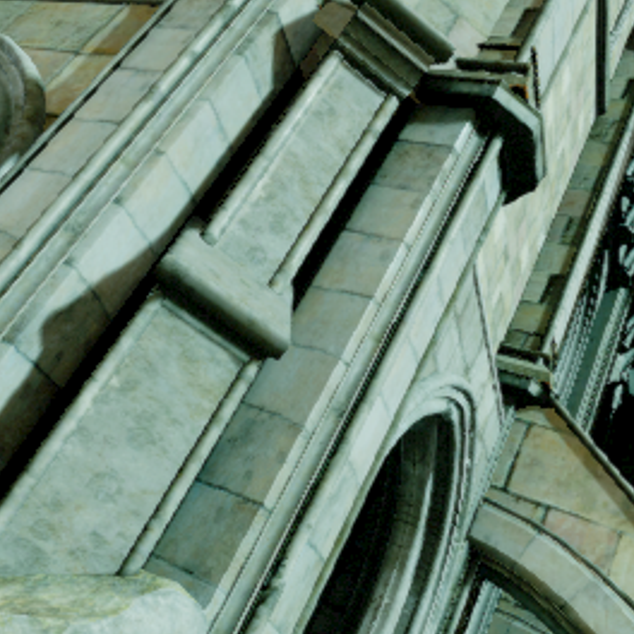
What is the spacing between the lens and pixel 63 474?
3.64m

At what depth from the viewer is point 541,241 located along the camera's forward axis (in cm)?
1013

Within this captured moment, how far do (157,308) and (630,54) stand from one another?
1073 centimetres

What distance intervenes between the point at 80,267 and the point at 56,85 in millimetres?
1856

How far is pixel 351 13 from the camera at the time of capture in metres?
5.87

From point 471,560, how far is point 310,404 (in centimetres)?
443

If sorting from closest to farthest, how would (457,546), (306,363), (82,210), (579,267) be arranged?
(82,210), (306,363), (457,546), (579,267)

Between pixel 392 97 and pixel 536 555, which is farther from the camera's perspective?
pixel 536 555

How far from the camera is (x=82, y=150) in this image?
4.59 metres

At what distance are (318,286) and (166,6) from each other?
7.48 feet

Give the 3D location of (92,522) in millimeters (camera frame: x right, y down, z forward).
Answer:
(-1048, 950, 3644)

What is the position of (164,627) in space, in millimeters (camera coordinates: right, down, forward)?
(-666, 1351, 3429)

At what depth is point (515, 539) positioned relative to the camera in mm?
8055

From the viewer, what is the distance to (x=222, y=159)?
16.9ft

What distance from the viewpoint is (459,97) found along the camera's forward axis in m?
5.71

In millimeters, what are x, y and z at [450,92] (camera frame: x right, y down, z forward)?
(1009, -1709, 5735)

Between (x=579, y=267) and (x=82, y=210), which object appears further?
(x=579, y=267)

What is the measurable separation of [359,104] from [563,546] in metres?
5.12

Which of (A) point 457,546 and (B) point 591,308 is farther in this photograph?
(B) point 591,308

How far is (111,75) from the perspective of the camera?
16.5 ft

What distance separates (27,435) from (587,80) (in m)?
8.93

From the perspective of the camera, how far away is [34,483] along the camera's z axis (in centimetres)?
356

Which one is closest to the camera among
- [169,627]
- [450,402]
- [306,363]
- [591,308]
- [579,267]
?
[169,627]
